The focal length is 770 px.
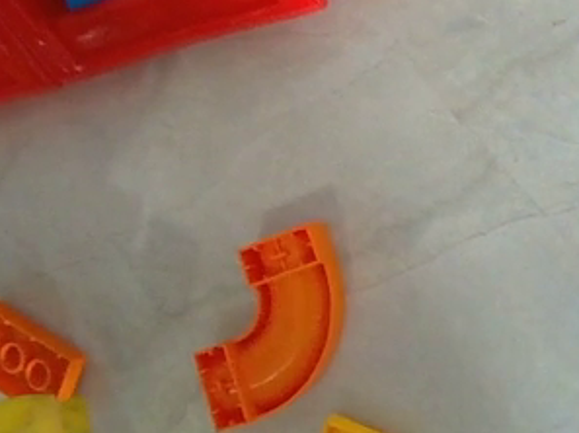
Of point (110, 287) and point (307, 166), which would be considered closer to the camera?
point (307, 166)

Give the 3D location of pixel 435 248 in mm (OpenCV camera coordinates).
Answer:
(55, 12, 288)

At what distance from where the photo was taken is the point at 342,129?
301mm

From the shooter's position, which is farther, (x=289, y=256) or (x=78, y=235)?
(x=78, y=235)

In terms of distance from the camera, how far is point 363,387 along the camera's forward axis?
11.78 inches

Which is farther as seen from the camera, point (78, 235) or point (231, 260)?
point (78, 235)

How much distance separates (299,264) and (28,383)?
0.142 m

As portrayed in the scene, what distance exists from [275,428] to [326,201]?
0.304ft

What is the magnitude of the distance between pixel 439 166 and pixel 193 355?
13.0 centimetres

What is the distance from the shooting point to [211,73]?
0.323 meters

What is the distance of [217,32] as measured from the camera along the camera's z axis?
0.290m

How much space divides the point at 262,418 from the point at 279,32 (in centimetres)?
15.7

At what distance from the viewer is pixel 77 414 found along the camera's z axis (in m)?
0.343

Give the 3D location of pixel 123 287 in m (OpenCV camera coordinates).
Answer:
(-0.072, 0.031, 0.341)

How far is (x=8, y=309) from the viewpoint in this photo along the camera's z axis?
35.9cm

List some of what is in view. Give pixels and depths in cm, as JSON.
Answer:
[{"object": "orange curved brick", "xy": [283, 326], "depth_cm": 30.0}]

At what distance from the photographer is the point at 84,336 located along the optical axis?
1.148 feet

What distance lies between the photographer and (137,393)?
0.339 metres
